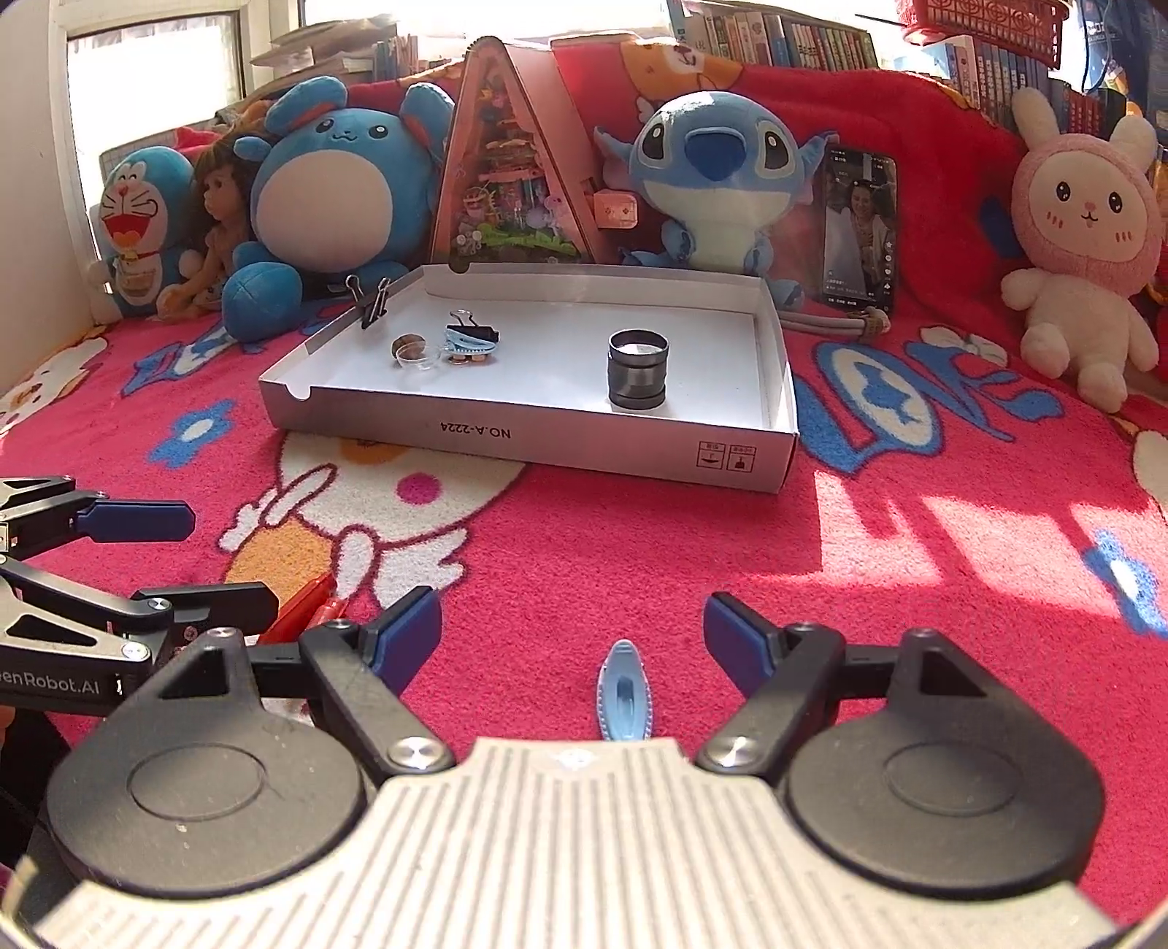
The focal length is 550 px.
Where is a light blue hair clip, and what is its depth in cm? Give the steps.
Pixel: (625, 694)
Opposite edges: (596, 692), (650, 688)
Size in pixels = √((650 - 596)² + (692 - 688)²) = 54 px
Physical size ≈ 1.7 cm
Distance from the camera = focal length · physical size / size in pixels = 550 · 1.7 / 54 = 17.3 cm
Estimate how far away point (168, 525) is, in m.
0.20
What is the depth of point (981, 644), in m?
0.17
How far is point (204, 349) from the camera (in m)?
0.42
